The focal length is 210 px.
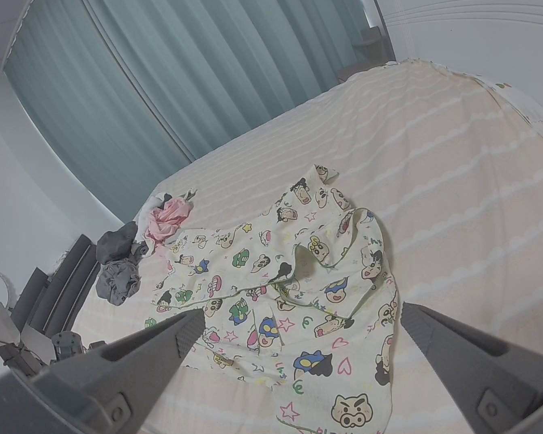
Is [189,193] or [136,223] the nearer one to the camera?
[136,223]

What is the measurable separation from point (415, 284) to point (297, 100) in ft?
5.05

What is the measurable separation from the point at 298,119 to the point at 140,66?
1.37 metres

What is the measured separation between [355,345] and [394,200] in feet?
0.81

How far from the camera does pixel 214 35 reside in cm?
112.2

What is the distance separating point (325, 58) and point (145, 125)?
1564 mm

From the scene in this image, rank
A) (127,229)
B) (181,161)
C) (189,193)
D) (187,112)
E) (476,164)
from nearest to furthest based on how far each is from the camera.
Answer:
(476,164), (127,229), (189,193), (187,112), (181,161)

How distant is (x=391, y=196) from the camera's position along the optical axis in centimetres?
34.4

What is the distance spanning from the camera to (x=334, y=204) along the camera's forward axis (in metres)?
0.38

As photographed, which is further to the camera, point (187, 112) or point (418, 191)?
point (187, 112)

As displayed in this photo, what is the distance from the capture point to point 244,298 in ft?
1.29

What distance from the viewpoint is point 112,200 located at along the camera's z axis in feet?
7.39

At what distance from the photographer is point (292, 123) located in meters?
0.98

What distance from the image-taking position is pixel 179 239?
667mm

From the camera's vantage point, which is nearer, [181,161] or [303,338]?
[303,338]

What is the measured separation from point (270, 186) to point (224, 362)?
48.8 centimetres

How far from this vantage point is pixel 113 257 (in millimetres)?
744

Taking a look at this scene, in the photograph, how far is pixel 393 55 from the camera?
87.5 centimetres

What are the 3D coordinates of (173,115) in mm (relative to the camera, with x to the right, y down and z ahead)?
(-824, -814, 1549)

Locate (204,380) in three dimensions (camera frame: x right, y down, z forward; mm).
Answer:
(-126, 291, 318)

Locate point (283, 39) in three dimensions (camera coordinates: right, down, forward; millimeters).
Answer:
(47, -1185, 1130)

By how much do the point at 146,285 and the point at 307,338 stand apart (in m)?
0.61

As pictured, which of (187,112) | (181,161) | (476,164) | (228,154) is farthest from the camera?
(181,161)
